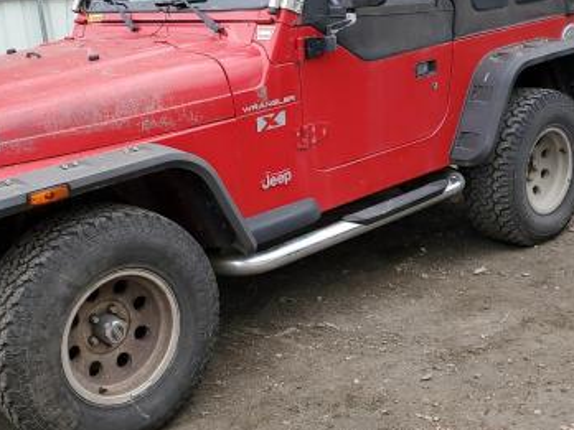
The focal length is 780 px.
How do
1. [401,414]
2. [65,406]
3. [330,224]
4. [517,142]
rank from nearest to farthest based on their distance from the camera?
1. [65,406]
2. [401,414]
3. [330,224]
4. [517,142]

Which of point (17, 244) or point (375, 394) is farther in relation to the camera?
point (375, 394)

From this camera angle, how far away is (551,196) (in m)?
4.90

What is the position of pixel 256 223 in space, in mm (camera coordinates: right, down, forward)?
(-133, 34, 3344)

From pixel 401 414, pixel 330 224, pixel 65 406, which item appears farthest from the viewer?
pixel 330 224

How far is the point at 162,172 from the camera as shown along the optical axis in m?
3.01

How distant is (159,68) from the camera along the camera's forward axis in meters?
3.10

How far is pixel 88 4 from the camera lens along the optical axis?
13.9 feet

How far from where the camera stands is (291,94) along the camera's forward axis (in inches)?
133

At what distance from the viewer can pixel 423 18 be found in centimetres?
399

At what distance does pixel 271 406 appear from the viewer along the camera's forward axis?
10.5 feet

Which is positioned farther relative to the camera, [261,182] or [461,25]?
[461,25]

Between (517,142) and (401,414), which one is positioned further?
(517,142)

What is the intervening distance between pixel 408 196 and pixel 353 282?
1.99 feet

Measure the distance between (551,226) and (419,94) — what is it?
132 centimetres

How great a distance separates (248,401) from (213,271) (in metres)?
0.55

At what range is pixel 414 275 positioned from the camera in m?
4.45

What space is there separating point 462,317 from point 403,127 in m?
0.97

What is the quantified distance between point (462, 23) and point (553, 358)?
1.78 m

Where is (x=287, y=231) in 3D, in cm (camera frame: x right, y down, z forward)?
(0, 7, 345)

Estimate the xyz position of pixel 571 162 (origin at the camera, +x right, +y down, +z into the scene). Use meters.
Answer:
(1.69, -0.32, 4.91)

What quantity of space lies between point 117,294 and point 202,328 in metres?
0.36

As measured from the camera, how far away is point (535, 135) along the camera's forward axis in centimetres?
454
